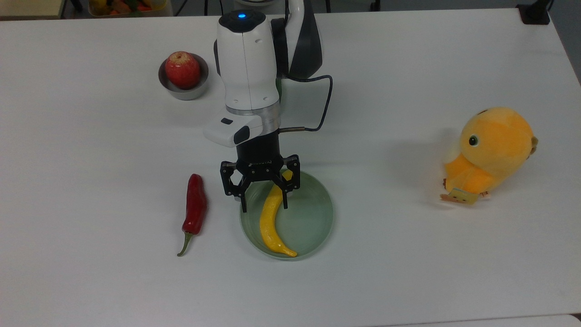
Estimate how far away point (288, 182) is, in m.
0.747
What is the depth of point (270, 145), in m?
0.668
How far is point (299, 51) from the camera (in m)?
0.660
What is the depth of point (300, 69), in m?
0.685
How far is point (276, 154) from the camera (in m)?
0.688
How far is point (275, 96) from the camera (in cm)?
63.2
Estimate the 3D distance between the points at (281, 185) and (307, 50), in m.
0.240
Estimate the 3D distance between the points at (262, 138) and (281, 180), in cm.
10.5
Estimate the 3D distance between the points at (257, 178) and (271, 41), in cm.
24.4
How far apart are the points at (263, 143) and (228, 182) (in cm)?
11.2
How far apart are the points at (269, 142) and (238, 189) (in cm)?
12.7
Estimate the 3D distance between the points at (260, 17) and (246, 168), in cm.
25.5
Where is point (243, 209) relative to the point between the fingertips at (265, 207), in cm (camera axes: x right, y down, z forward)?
-4.0, 0.1, -1.6
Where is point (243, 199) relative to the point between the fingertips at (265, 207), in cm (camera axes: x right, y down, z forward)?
-3.9, -1.8, -2.8
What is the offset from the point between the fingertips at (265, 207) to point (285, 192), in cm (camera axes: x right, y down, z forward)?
3.9, -3.1, -3.0
